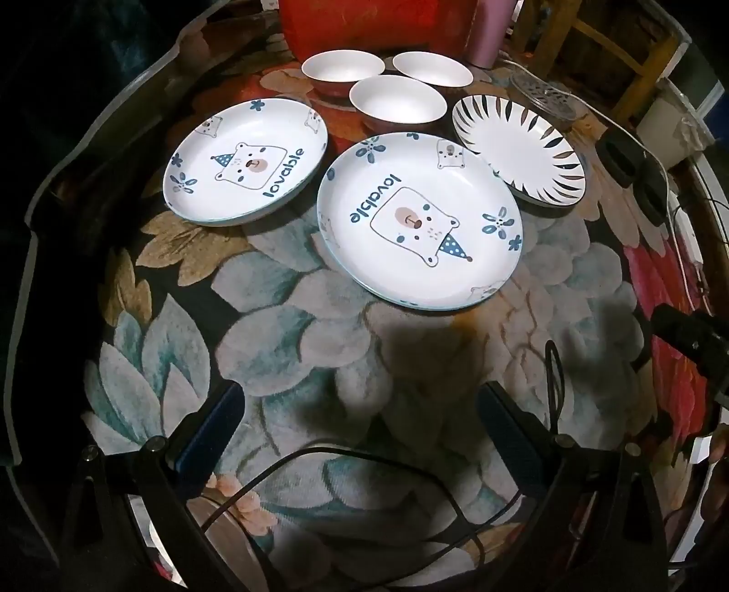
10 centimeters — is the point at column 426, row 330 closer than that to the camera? nope
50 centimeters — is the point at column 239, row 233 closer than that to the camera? yep
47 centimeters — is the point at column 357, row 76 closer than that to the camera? yep
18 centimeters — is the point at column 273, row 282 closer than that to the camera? nope
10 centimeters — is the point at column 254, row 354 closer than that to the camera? nope
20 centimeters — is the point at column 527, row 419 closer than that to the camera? yep
